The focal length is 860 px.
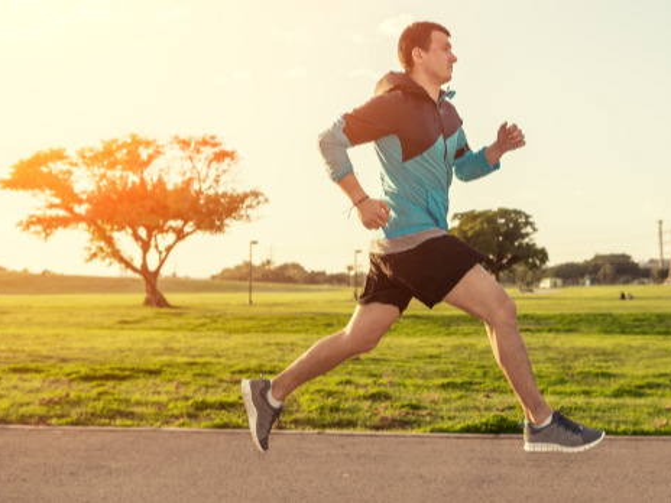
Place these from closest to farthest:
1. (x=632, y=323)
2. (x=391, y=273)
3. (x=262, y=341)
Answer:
1. (x=391, y=273)
2. (x=262, y=341)
3. (x=632, y=323)

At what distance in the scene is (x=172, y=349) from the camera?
17.6 meters

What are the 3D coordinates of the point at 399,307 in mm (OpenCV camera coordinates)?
(292, 252, 3897)

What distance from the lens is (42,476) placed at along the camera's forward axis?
471 cm

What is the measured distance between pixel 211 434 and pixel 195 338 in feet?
52.1

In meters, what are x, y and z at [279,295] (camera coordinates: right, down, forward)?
(-4.88, 3.97, 79.03)

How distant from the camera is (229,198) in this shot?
146 feet

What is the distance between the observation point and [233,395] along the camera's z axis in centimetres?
864

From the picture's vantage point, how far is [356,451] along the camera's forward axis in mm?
4940

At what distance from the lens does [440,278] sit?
3.60 metres

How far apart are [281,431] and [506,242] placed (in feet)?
225

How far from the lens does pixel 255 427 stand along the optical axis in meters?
4.16

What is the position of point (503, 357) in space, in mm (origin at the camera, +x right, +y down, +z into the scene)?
(753, 477, 3796)

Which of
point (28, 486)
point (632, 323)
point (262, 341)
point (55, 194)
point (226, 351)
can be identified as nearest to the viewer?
point (28, 486)

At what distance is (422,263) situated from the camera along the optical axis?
3619 millimetres

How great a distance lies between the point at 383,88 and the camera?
3.78m

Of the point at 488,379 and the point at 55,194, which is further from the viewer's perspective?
the point at 55,194

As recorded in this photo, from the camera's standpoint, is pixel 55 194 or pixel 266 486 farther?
pixel 55 194

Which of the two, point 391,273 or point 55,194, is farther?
point 55,194

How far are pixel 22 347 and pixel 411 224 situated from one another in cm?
1617

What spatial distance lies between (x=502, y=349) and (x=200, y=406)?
14.8ft

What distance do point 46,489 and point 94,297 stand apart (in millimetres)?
77690

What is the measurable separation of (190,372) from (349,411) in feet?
16.7
